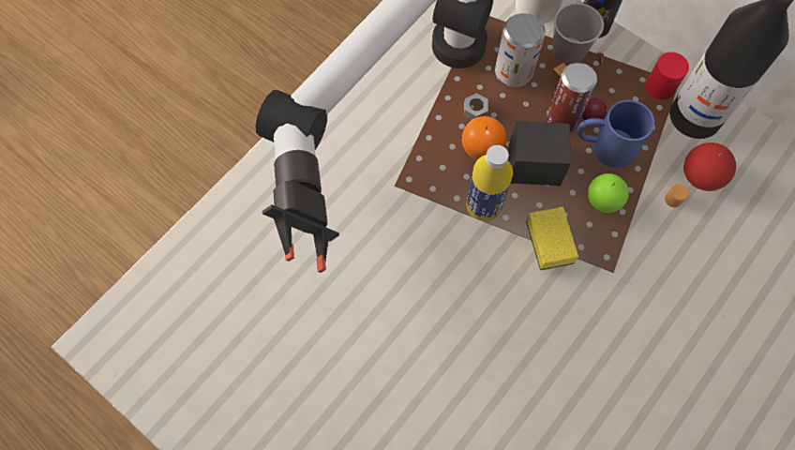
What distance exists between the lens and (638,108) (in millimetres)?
1171

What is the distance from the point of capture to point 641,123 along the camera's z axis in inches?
46.86

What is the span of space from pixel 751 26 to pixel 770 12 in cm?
3.0

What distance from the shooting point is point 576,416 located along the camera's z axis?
3.528 ft

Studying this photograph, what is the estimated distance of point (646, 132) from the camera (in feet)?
3.86

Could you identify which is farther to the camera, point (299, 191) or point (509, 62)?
point (509, 62)

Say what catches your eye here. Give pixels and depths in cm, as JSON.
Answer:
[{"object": "bottle", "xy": [489, 184], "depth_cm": 107.0}]

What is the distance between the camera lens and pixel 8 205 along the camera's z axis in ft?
6.74

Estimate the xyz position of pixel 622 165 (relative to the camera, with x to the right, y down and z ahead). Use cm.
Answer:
(36.6, -9.7, 121.6)

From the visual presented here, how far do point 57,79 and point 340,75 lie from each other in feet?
4.89

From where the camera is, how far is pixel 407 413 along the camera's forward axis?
107.7cm

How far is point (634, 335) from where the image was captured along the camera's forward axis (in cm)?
112.0

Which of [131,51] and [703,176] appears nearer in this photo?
[703,176]

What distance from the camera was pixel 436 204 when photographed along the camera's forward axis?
1.20 metres

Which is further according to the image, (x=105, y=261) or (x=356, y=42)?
(x=105, y=261)

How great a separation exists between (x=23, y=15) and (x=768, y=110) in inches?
83.21

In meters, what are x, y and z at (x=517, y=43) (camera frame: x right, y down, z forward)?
(0.187, -0.284, 1.171)

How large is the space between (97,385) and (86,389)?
2.819 ft
